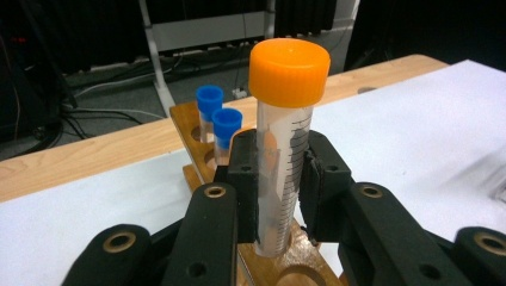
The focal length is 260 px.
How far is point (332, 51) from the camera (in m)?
2.159
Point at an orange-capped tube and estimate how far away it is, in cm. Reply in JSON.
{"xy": [289, 61], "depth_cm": 6.1}
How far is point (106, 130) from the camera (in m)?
1.324
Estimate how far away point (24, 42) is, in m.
1.157
